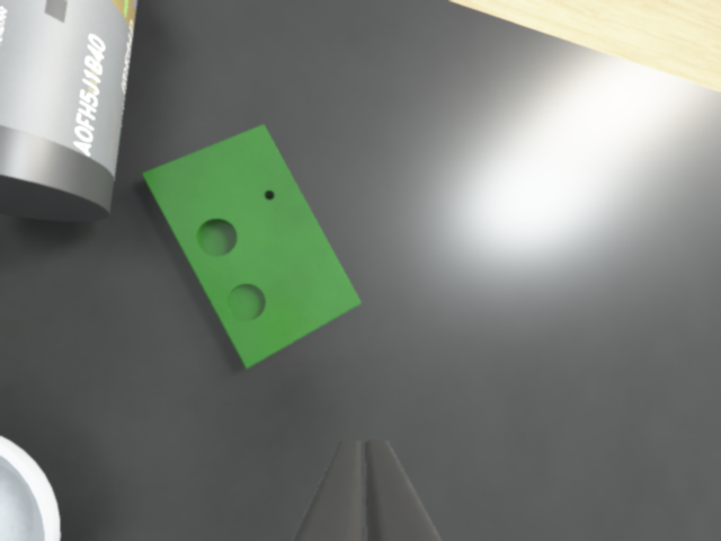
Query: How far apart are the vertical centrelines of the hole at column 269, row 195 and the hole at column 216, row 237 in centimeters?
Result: 3.1
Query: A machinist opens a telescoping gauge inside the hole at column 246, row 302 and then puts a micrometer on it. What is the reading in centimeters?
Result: 1.7
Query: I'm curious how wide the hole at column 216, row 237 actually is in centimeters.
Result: 1.8
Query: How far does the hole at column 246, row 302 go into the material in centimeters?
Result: 0.4
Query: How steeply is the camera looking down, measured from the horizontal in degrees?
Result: 77
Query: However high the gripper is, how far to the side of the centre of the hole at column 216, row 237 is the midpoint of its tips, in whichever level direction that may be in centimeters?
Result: 8.9
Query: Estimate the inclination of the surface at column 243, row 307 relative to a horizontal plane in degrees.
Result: 0
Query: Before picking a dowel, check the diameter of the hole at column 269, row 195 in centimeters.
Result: 0.5
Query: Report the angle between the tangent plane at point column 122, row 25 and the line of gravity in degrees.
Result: 2
